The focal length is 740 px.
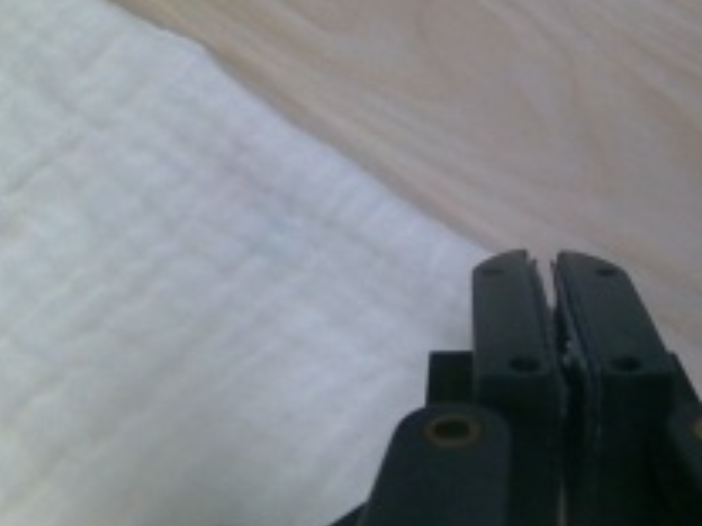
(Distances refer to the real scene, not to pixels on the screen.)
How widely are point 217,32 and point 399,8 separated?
41mm

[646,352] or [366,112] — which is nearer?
[646,352]

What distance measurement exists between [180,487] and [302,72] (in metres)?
0.086

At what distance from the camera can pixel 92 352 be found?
0.459 ft

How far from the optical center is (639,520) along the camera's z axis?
7.3 centimetres

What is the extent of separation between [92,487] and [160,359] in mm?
23

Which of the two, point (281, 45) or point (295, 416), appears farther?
point (281, 45)

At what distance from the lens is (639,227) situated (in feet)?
0.410

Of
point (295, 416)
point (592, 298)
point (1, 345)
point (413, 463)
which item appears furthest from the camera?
point (1, 345)

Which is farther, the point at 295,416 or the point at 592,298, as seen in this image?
the point at 295,416

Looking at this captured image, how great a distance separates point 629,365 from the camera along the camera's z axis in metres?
0.074

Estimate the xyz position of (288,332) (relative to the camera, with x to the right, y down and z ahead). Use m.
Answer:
(-0.010, 0.012, 0.132)

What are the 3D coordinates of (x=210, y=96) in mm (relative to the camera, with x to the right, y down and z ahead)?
(-28, -35, 161)

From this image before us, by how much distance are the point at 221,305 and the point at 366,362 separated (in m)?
0.030

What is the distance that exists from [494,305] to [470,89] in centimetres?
7.2

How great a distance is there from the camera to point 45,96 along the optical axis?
170 millimetres

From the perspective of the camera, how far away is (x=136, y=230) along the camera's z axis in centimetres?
15.0

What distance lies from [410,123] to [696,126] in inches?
2.20

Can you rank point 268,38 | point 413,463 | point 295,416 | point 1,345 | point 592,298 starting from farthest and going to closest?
point 268,38
point 1,345
point 295,416
point 592,298
point 413,463

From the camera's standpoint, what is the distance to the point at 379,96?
0.498 ft

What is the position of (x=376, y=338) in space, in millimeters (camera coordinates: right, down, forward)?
(5, 13, 128)

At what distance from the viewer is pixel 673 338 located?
0.114m

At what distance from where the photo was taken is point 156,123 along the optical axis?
16.1 centimetres
